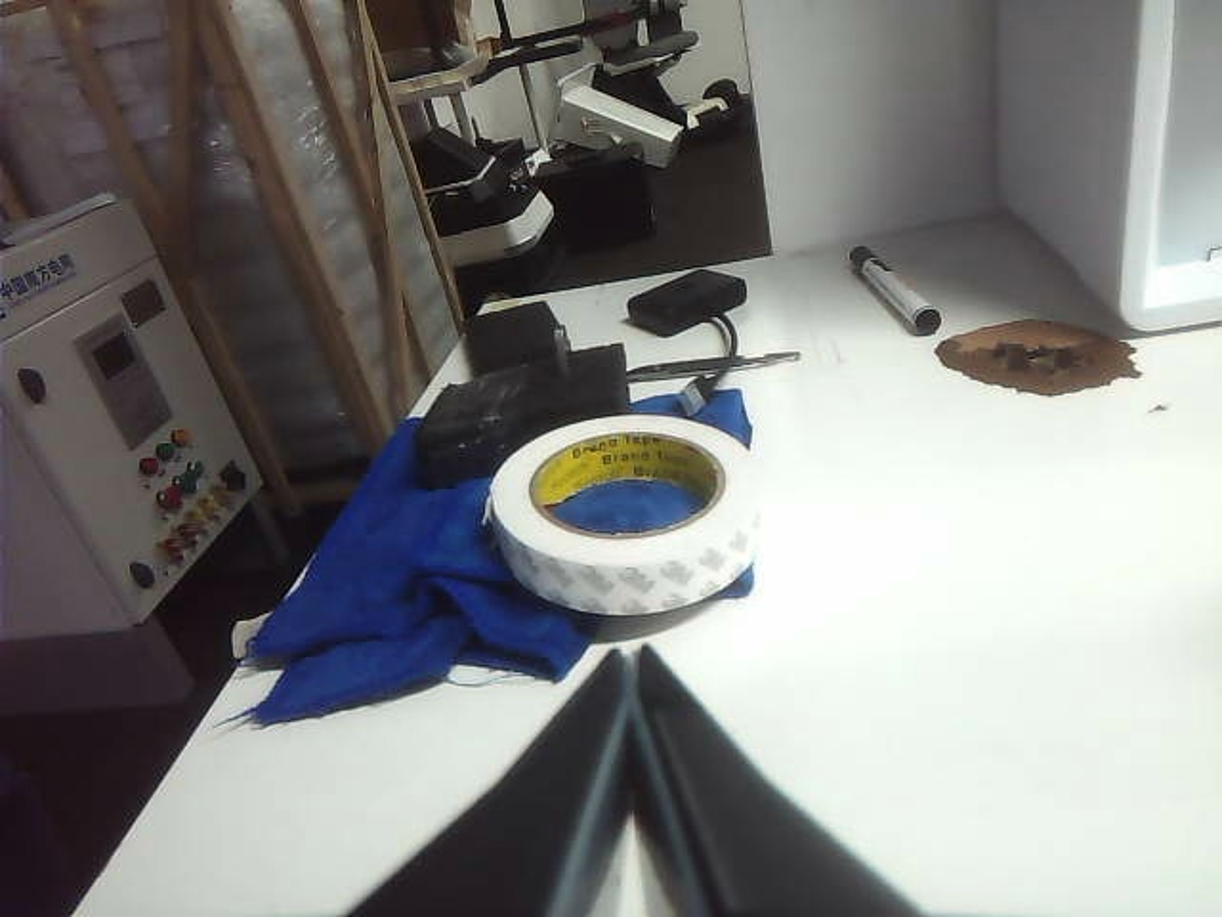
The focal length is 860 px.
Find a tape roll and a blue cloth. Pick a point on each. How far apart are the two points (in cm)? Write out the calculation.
Tape roll: pixel (669, 568), depth ≈ 32.5 cm
Blue cloth: pixel (409, 593), depth ≈ 38.7 cm
Difference across the image ≈ 11.4 cm
Depth difference = 38.7 - 32.5 = 6.2 cm
Total distance = sqrt(difference across the image^2 + depth difference^2) = sqrt(11.4^2 + 6.2^2) = 13.0 cm
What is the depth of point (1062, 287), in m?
0.533
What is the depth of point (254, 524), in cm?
227.2
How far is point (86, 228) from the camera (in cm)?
167.2
